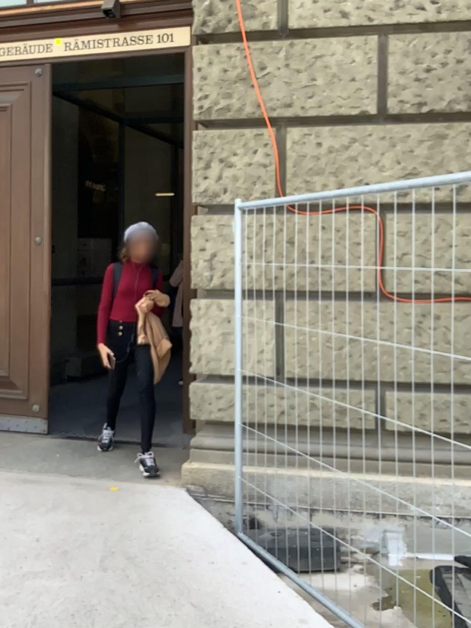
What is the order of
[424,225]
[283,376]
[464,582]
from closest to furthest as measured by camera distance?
[464,582]
[424,225]
[283,376]

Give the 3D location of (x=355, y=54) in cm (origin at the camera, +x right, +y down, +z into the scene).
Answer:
(69, -149, 439)

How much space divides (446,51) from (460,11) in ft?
0.78

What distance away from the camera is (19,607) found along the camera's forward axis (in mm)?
3223

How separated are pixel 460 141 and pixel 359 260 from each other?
0.87m

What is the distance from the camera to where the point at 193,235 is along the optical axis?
4630mm

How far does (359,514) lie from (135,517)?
128cm

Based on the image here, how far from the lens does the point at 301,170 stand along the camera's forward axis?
4.48 m

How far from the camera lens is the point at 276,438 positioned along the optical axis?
461cm

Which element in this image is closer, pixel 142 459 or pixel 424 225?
pixel 424 225

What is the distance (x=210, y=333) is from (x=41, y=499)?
1345mm

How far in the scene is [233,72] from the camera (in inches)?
177

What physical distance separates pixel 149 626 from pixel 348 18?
10.9 feet

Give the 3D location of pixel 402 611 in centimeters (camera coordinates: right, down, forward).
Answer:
(79, 140, 377)

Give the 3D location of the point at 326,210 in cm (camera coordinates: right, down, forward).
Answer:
(52, -59, 443)

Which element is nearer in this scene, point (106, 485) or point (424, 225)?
point (424, 225)

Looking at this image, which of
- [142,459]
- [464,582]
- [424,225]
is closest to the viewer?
[464,582]

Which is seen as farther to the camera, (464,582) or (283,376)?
(283,376)

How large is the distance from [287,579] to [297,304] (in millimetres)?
1572

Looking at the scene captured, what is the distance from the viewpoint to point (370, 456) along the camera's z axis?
178 inches

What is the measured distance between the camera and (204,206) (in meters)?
4.59

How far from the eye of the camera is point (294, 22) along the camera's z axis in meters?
4.43

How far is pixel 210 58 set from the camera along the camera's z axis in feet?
14.9
